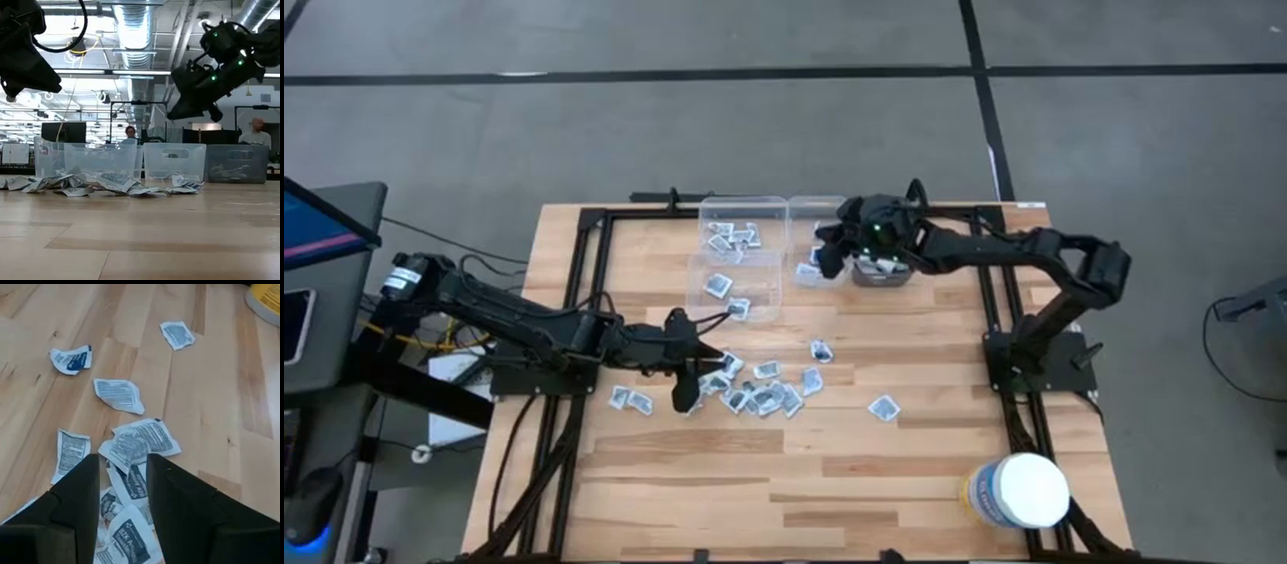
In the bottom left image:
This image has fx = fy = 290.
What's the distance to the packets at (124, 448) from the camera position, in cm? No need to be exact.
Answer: About 26 cm.
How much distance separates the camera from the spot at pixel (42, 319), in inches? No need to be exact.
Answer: About 13 in.
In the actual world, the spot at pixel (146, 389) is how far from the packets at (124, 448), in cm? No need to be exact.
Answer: About 9 cm.
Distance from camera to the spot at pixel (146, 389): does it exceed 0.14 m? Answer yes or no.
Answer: Yes.
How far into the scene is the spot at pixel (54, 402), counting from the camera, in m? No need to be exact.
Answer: About 0.28 m.
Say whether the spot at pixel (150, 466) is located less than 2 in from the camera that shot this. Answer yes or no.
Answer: No.
